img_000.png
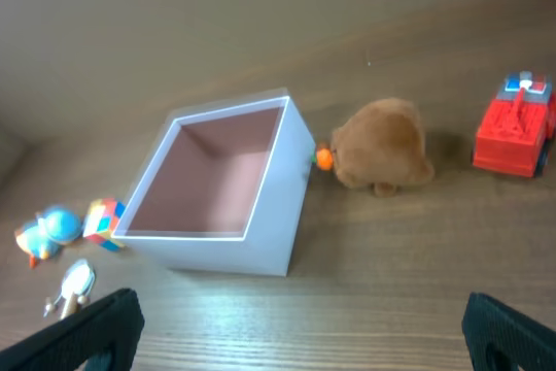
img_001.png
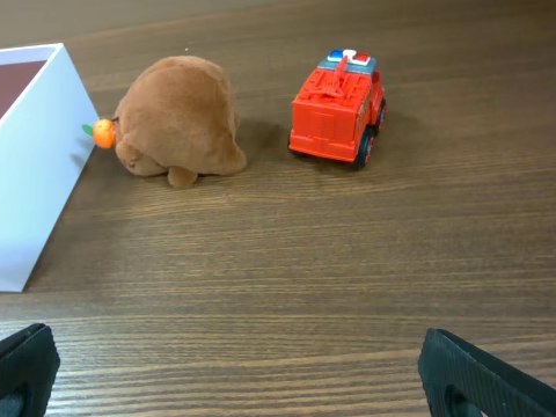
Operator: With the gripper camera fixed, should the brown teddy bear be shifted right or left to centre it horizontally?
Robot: Right.
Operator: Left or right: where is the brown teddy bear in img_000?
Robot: Right.
